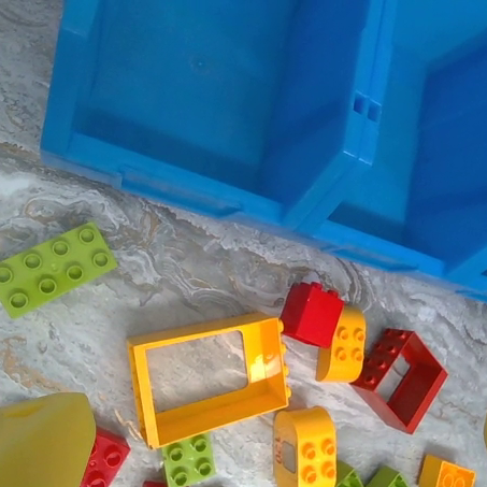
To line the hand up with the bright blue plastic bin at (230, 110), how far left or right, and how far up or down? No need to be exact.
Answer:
Left: 0.04 m and up: 0.04 m
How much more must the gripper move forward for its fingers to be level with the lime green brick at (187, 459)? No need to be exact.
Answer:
0.12 m
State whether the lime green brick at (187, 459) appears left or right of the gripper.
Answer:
Left
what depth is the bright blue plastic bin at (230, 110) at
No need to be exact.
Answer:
0.32 m
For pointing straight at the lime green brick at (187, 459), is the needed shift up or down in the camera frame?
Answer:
Down
